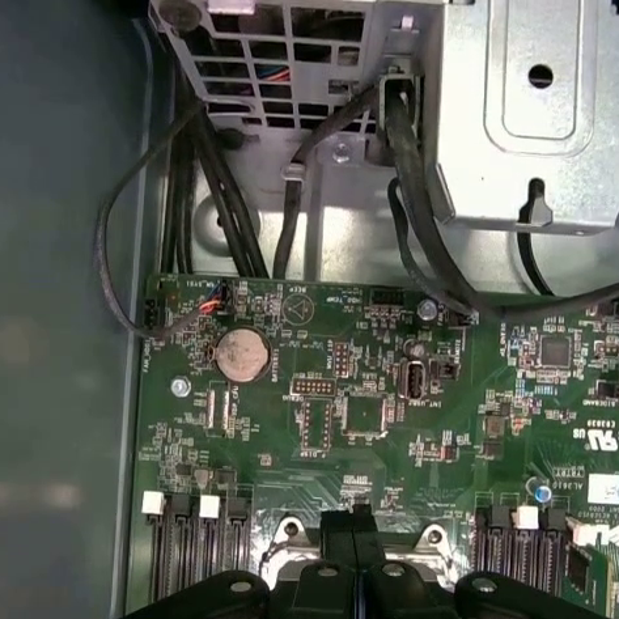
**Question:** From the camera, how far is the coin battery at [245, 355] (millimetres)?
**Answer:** approximately 197 mm

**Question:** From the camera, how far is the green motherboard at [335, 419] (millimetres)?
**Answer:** approximately 203 mm

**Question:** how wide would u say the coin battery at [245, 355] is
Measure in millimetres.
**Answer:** approximately 20 mm

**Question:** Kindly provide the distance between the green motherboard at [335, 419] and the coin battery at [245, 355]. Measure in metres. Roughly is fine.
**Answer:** approximately 0.04 m

